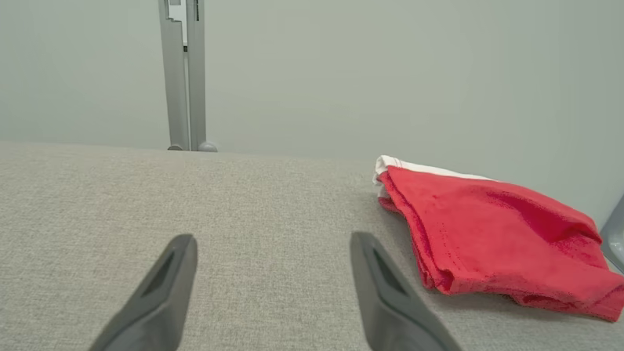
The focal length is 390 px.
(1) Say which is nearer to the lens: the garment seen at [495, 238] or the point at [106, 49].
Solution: garment seen at [495, 238]
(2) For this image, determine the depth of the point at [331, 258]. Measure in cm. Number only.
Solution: 28.9
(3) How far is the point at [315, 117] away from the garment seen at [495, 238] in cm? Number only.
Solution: 53.2
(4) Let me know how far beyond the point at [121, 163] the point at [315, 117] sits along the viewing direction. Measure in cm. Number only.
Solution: 39.1
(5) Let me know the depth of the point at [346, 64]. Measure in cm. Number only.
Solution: 74.3
